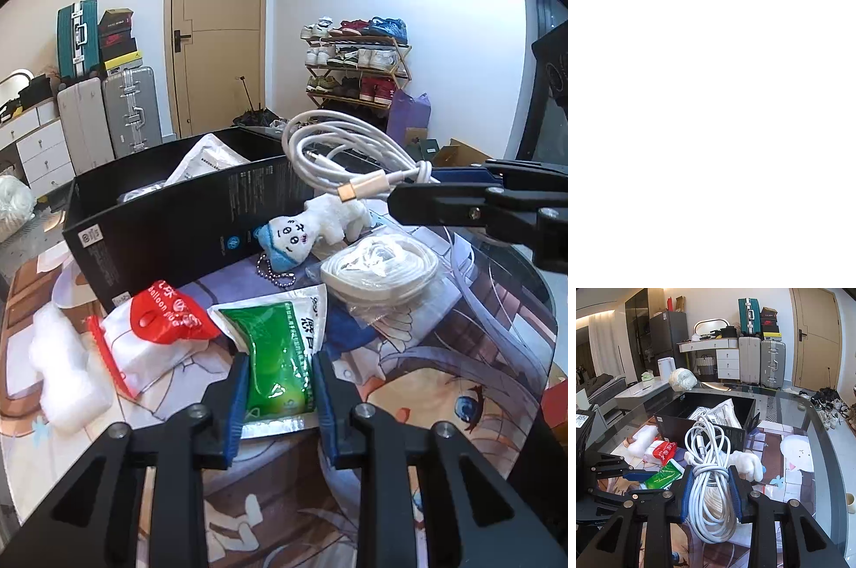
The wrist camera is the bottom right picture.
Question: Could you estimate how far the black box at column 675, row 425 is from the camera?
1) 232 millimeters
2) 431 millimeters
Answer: 1

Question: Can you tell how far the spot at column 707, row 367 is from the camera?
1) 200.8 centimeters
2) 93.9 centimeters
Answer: 1

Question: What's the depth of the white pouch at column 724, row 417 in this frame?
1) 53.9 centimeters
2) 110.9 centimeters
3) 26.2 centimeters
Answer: 3

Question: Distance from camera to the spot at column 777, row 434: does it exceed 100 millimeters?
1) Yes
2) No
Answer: 1

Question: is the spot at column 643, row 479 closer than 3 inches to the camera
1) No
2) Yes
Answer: 1

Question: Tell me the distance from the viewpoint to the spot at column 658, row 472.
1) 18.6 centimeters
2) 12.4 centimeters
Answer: 1

